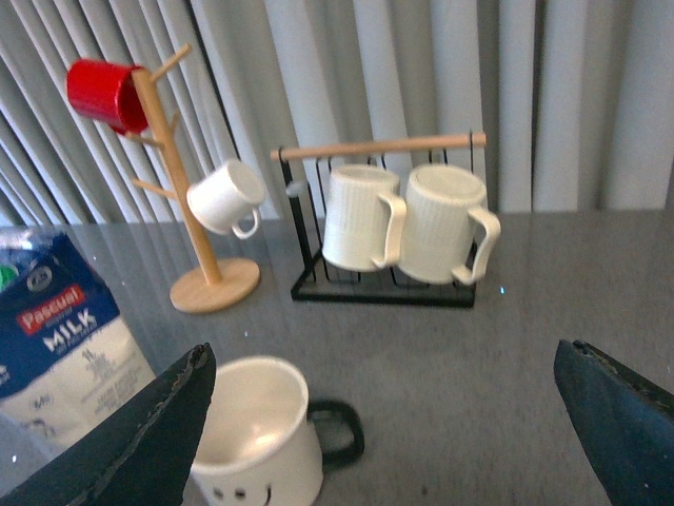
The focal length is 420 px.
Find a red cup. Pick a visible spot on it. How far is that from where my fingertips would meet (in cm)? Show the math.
Where the fingertips would meet: pixel (370, 352), depth ≈ 10.0 cm
Red cup: pixel (105, 94), depth ≈ 46.2 cm
Forward = object depth - fingertip depth = 46.2 - 10.0 = 36.2 cm
Right of the fingertips ≈ -26.6 cm
Down from the fingertips ≈ -20.5 cm
Distance = √(forward² + right² + down²) = √(36.2² + (-26.6)² + (-20.5)²) = 49.4 cm
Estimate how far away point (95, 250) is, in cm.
81.4
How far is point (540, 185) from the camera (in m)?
0.638
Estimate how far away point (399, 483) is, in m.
0.305
